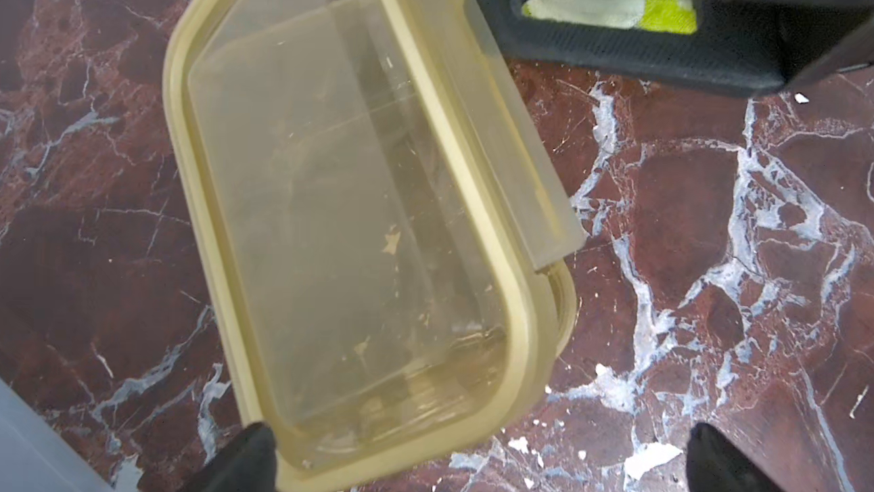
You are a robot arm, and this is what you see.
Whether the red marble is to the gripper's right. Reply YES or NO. YES
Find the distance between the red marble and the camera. 236mm
